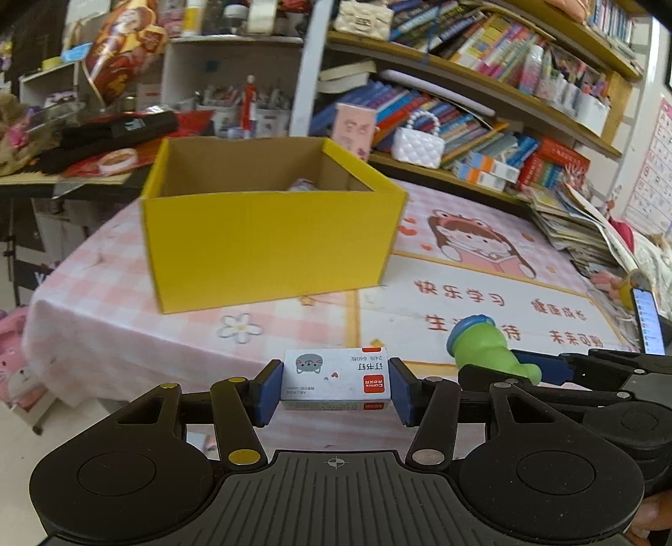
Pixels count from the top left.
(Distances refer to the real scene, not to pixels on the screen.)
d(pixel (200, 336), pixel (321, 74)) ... 0.67m
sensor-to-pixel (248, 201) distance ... 0.23m
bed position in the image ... not in frame
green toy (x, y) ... (487, 349)
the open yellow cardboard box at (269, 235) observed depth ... 0.26m
